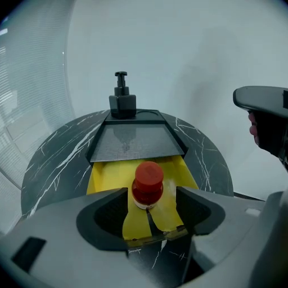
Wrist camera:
the small bottle at (146, 182) depth estimate ... 77 millimetres
the spot at pixel (178, 66) depth estimate ... 401 millimetres
the spot at pixel (133, 170) depth estimate ... 204 millimetres
the spot at pixel (142, 145) depth estimate ... 190 millimetres
the spot at pixel (227, 151) depth estimate ... 507 millimetres
